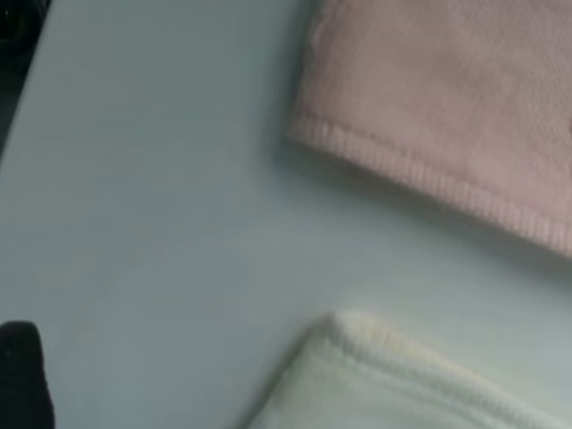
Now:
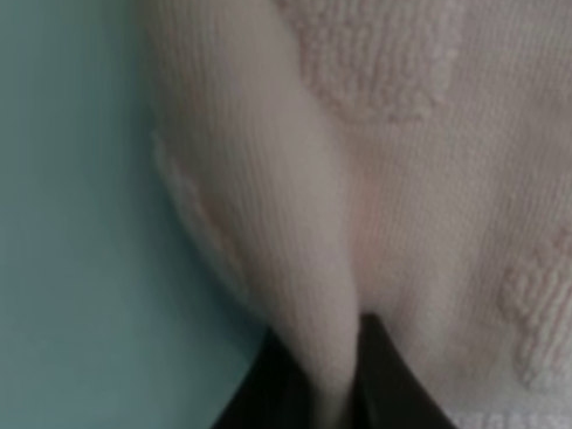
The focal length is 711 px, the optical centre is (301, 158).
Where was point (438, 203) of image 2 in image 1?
[545, 42]
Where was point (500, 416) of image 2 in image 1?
[534, 211]
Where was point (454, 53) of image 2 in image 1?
out of view
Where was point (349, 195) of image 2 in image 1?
[491, 14]
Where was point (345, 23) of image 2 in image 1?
out of view
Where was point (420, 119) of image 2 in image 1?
out of view
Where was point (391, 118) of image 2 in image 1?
out of view
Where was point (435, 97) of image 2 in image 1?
out of view
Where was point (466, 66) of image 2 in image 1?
out of view
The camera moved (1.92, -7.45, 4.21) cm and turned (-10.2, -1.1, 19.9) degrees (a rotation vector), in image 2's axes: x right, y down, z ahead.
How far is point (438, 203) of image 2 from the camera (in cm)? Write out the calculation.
Match in image 1: (545, 42)
Lens distortion: small
With the camera's turn undone = (545, 42) rotated by (10.2, 1.1, -19.9) degrees = (494, -177)
Disparity in y = -177 - 203 = -380 px
Pixels from centre = -177 - 158 = -335 px
Depth = (focal length × move down - pixels from centre × move ahead) / disparity = (711 × (-7.45) - (-335) × 4.21) / (-380) = (-5296.95 - (-1410.35)) / (-380) = -3886.6 / (-380) = 10.2 cm
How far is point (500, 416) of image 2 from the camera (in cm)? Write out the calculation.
Match in image 1: (534, 211)
Lens distortion: small
With the camera's turn undone = (534, 211) rotated by (10.2, 1.1, -19.9) degrees = (534, 0)
Disparity in y = 0 - 416 = -416 px
Pixels from centre = 0 - 158 = -158 px
Depth = (focal length × move down - pixels from centre × move ahead) / disparity = (711 × (-7.45) - (-158) × 4.21) / (-416) = (-5296.95 - (-665.18)) / (-416) = -4631.77 / (-416) = 11.1 cm
